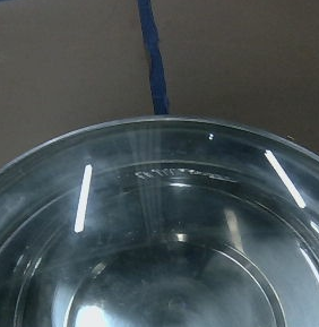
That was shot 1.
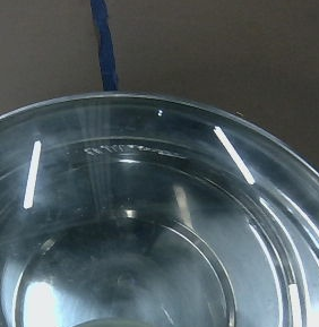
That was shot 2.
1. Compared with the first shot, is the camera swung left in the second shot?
No
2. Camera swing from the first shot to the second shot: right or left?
Right
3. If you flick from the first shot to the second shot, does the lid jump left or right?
Left
